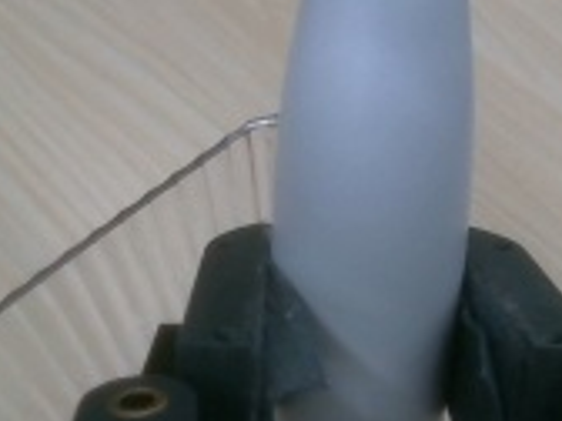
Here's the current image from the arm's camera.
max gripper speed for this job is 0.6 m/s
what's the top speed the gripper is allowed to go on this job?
0.6 m/s
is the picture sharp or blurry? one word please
blurry
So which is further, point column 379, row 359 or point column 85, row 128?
Between point column 379, row 359 and point column 85, row 128, the object deeper in the scene is point column 85, row 128.
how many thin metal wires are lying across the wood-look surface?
there's one thin metal wire.
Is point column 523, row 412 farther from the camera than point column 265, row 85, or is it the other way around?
Comparing how far point column 523, row 412 and point column 265, row 85 are from the camera, the farther is point column 265, row 85.
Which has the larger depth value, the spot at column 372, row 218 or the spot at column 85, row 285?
Of the spot at column 372, row 218 and the spot at column 85, row 285, the one farther from the camera is the spot at column 85, row 285.
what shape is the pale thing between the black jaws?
long and rounded, with gently curved sides
